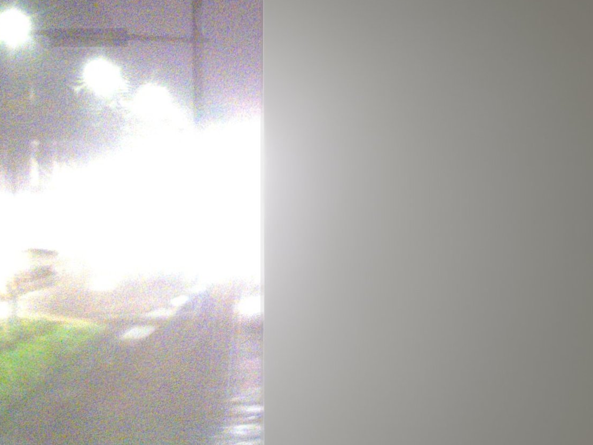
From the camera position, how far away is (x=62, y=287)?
17.1m

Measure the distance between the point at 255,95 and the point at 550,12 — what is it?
15.8m

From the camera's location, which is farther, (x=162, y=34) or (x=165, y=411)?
(x=162, y=34)

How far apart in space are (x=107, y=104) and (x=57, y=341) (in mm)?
26155

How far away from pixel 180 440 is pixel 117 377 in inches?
160

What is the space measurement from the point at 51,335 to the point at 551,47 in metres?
41.9

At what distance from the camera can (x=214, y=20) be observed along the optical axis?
45.5 m

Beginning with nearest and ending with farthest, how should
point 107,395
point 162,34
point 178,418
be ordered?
1. point 178,418
2. point 107,395
3. point 162,34

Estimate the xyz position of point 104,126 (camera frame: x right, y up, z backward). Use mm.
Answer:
(-4399, 2186, -42137)

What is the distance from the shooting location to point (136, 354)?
17604 millimetres

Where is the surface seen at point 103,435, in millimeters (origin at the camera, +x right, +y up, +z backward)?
(-1246, -1365, -11839)

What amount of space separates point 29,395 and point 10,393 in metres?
0.18

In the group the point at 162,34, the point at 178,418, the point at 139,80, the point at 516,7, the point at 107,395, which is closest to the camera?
the point at 178,418

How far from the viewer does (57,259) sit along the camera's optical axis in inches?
737

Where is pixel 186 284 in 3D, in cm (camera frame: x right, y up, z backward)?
(-252, -141, -4211)

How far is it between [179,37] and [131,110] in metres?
4.00

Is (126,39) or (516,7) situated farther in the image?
(516,7)

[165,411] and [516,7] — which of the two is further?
[516,7]

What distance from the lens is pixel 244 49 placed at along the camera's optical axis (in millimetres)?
42041

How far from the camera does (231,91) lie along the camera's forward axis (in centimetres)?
4215

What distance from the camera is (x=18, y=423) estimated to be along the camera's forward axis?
466 inches

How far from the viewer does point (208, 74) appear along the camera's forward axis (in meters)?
42.1

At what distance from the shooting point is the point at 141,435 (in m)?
12.0
